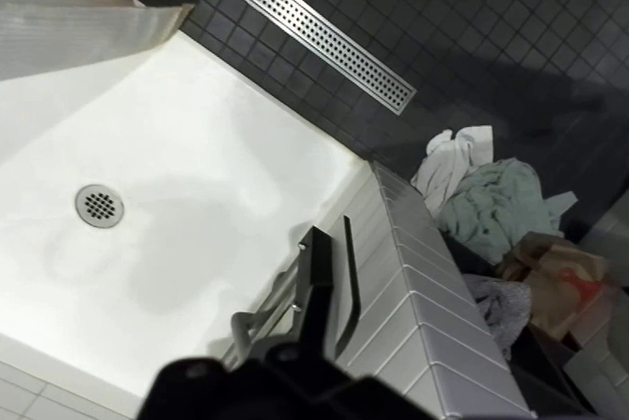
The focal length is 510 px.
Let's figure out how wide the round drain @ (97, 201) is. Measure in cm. 11.9cm
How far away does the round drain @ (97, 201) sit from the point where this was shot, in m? 1.318m
